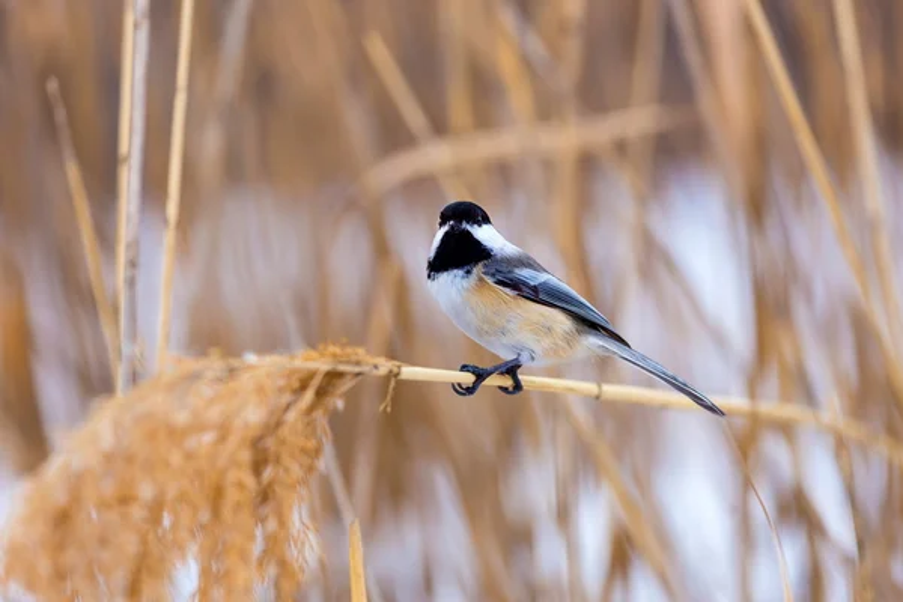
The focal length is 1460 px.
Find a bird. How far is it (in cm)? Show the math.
Position in the image: (519, 306)
Edge pixels: (432, 249), (721, 414)
Apparent size = sqrt((721 - 432)^2 + (414 - 249)^2) = 333 px
Physical size ≈ 12.5 cm
Depth = focal length * physical size / apparent size = 1460 * 12.5 / 333 = 54.8 cm
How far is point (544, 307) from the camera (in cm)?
54.9
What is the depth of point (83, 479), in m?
0.377
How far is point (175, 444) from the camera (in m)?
0.383
